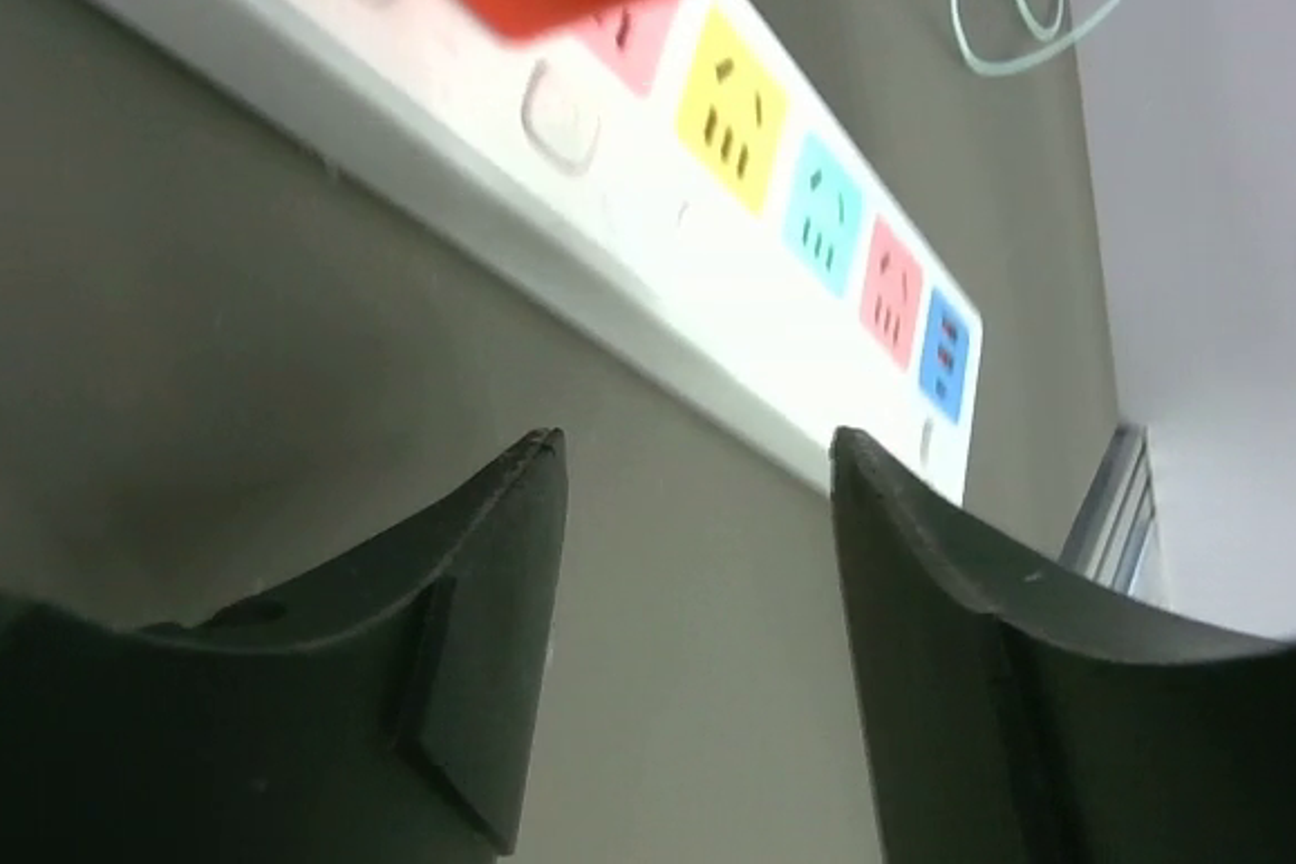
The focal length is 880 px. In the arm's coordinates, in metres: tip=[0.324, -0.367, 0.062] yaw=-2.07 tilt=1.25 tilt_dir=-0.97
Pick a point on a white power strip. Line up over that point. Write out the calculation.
White power strip: at (645, 166)
Spot straight below the gripper: (524, 450)
Gap right in the picture ~ -0.001 m
Gap up in the picture ~ 0.052 m
Picture right, in the arm's axes = (cos(yaw), sin(yaw)) = (cos(-2.07), sin(-2.07)) = (-0.479, -0.878)
Picture up, in the arm's axes = (-sin(yaw), cos(yaw)) = (0.878, -0.479)
Move = gap right * picture right + gap up * picture up = -0.001 * (-0.479, -0.878) + 0.052 * (0.878, -0.479) = (0.046, -0.024) m
New position = tip + move = (0.324, -0.367) + (0.046, -0.024) = (0.370, -0.391) m
Length of the move = sqrt(0.046**2 + (-0.024)**2) = 0.052 m
Already lined up (within 0.02 m)? 0.052 >= 0.02, so no
